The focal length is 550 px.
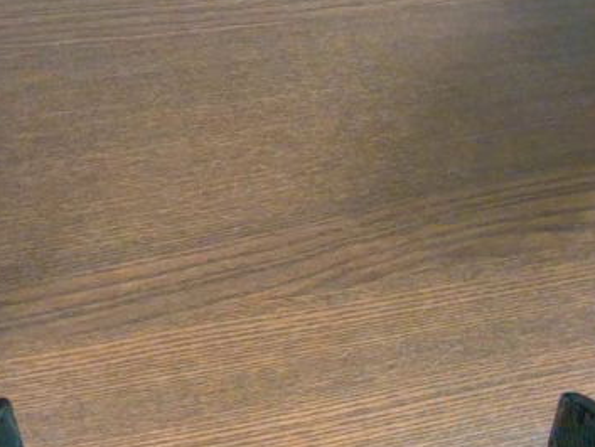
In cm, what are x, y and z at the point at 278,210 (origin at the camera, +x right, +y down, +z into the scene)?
(-1.0, -0.7, 29.6)

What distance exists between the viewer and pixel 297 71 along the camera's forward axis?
0.330 metres

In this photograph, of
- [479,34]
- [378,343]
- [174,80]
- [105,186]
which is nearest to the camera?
[378,343]

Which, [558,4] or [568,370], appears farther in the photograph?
[558,4]

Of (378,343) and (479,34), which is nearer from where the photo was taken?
(378,343)

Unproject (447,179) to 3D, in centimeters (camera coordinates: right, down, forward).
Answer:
(8.4, -2.5, 30.9)

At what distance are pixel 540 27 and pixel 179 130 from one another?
0.240 meters

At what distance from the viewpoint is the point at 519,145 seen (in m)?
0.321

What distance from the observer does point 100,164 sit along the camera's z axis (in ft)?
0.980

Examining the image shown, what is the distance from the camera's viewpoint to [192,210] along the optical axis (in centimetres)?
29.3

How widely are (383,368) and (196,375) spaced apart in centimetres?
9.1

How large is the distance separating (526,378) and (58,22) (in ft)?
1.092

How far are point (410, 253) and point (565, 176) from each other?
0.106 metres

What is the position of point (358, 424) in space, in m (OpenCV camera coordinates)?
(0.029, 0.095, 0.257)

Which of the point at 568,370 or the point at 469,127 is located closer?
the point at 568,370

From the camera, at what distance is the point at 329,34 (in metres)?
0.342

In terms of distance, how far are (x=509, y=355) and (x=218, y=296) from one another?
0.150m

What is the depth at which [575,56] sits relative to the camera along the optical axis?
349 millimetres

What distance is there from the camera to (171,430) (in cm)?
25.1

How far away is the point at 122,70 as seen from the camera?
0.323 metres

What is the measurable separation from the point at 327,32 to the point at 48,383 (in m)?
0.253

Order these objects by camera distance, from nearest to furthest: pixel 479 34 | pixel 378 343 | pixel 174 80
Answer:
pixel 378 343, pixel 174 80, pixel 479 34

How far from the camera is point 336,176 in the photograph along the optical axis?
30.6 cm
